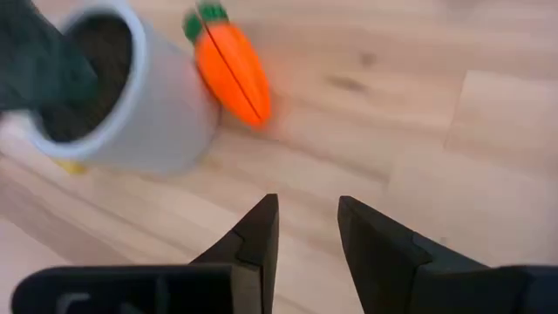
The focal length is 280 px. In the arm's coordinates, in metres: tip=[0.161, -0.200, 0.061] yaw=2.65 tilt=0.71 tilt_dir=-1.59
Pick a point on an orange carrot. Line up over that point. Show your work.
Orange carrot: pixel (232, 74)
Spot straight below the gripper: (334, 217)
Offset right in the image: about -0.048 m
Offset up in the image: about 0.082 m
Image right, in the arm's axes = (cos(yaw), sin(yaw)) = (cos(2.65), sin(2.65)) = (-0.882, 0.472)
Image up, in the arm's axes = (-sin(yaw), cos(yaw)) = (-0.472, -0.882)
Move = offset right * image right + offset up * image up = -0.048 * (-0.882, 0.472) + 0.082 * (-0.472, -0.882) = (0.004, -0.095) m
New position = tip + move = (0.161, -0.200) + (0.004, -0.095) = (0.165, -0.295) m
Distance to move = sqrt(0.004^2 + (-0.095)^2) = 0.095 m
Lined up before the move (within 0.02 m)? 0.095 >= 0.02, so no
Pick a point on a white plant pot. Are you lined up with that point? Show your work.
White plant pot: pixel (131, 110)
Spot straight below the gripper: (334, 217)
Offset right in the image: about -0.083 m
Offset up in the image: about 0.050 m
Image right, in the arm's axes = (cos(yaw), sin(yaw)) = (cos(2.65), sin(2.65)) = (-0.882, 0.472)
Image up, in the arm's axes = (-sin(yaw), cos(yaw)) = (-0.472, -0.882)
Move = offset right * image right + offset up * image up = -0.083 * (-0.882, 0.472) + 0.050 * (-0.472, -0.882) = (0.050, -0.083) m
New position = tip + move = (0.161, -0.200) + (0.050, -0.083) = (0.211, -0.283) m
Distance to move = sqrt(0.050^2 + (-0.083)^2) = 0.097 m
Lined up (within 0.02 m)? 0.097 >= 0.02, so no
